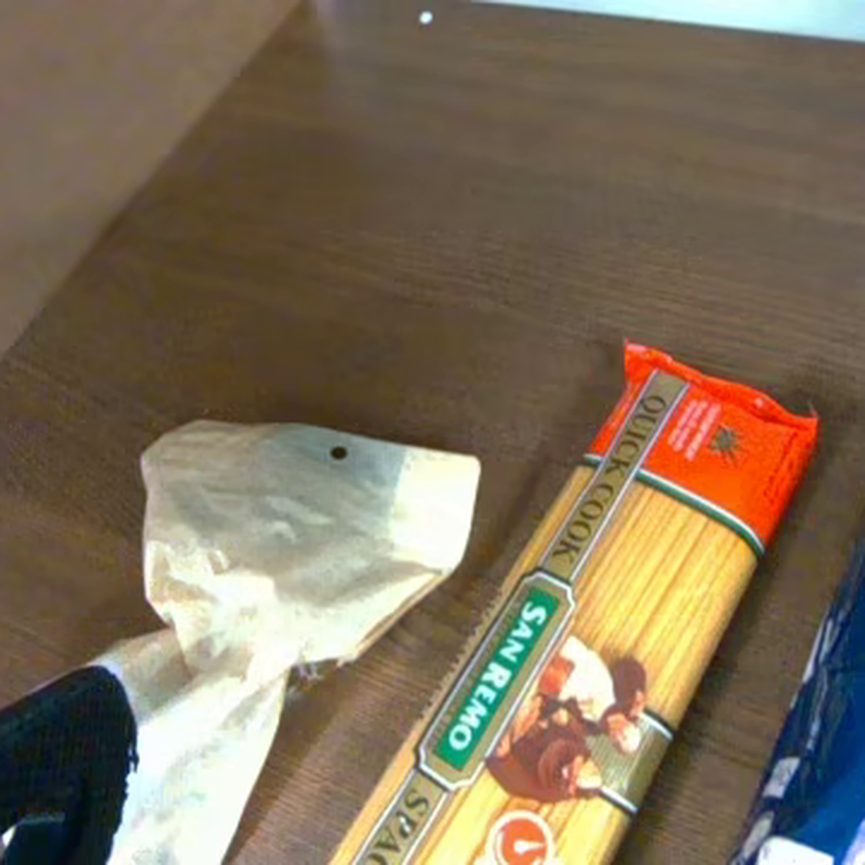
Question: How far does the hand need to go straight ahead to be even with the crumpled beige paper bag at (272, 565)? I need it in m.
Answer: Still 0.174 meters.

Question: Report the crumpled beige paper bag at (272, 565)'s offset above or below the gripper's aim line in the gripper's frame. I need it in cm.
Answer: Go 10.4 centimeters down.

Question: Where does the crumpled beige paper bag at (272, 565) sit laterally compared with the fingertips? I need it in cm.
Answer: Estimate: 10.5 centimeters left.

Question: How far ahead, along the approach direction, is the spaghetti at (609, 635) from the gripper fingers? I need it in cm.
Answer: 14.6 centimeters along the approach axis.

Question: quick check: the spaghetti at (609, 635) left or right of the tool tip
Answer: right

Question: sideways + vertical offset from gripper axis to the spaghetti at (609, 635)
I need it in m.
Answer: It's 0.022 meters right and 0.112 meters down.

